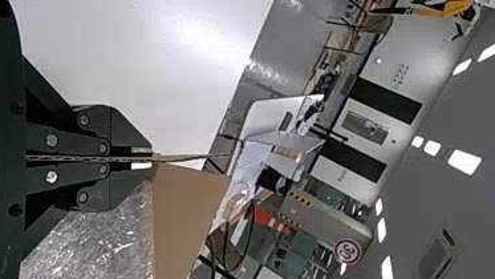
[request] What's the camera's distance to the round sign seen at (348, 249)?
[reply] 479.4 centimetres
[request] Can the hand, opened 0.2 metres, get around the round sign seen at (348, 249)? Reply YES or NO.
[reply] NO
